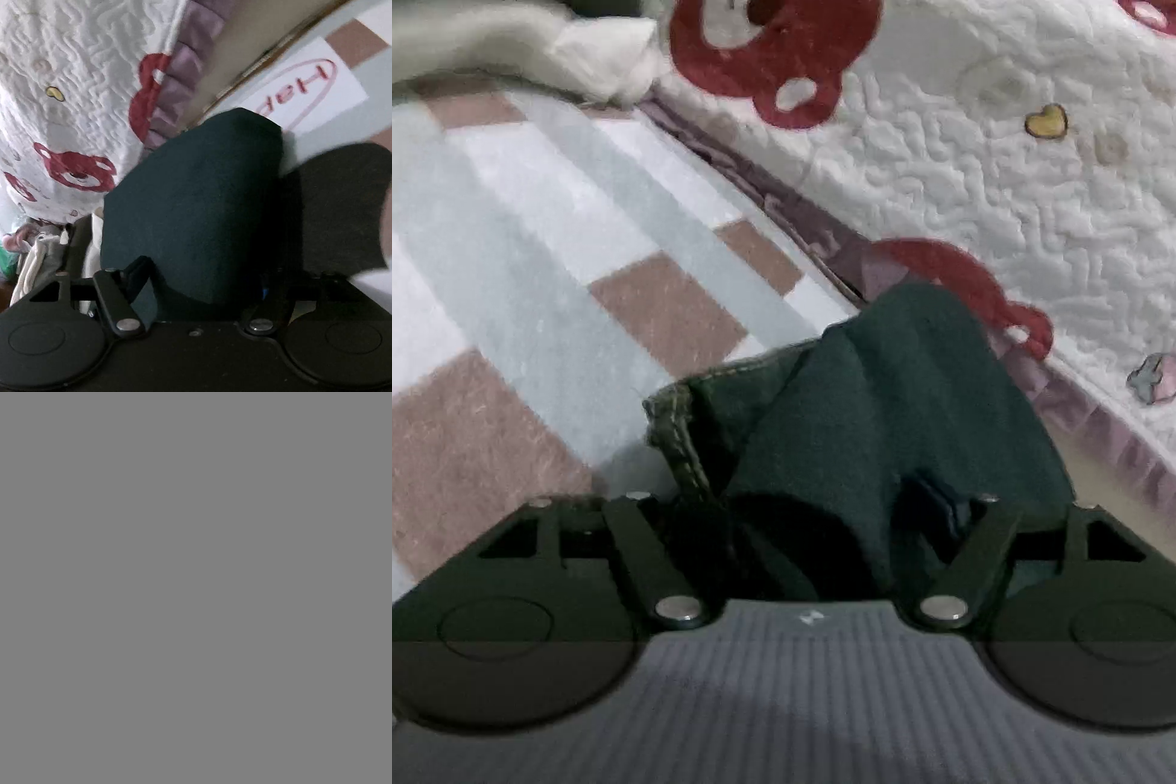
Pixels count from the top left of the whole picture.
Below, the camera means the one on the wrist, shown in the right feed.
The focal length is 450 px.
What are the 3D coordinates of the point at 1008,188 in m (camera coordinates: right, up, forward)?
(0.196, 0.179, 0.330)

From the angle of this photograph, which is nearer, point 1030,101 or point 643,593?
point 643,593

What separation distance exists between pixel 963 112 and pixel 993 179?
6.6cm

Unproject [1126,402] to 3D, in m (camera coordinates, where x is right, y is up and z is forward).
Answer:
(0.370, -0.016, 0.384)

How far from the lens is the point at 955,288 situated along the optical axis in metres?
0.38

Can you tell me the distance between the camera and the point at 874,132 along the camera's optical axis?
34.0 cm

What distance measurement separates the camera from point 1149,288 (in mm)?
324

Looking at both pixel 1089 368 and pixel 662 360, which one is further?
pixel 1089 368

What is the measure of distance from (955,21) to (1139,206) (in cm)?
24.1

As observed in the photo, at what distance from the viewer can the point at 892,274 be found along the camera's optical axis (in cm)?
39.4

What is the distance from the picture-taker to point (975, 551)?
0.07 m

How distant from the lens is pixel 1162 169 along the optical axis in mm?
270

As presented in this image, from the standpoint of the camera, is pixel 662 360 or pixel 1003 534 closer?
pixel 1003 534

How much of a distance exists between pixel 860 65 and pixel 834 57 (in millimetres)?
24

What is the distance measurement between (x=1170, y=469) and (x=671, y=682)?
0.59 m

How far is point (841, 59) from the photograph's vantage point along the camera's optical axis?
31.1cm

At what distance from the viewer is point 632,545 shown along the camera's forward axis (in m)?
0.08

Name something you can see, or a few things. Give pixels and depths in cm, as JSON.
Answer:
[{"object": "checked rug", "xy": [502, 290], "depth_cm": 16.2}, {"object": "white quilt", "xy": [1076, 200], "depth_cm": 31.5}]
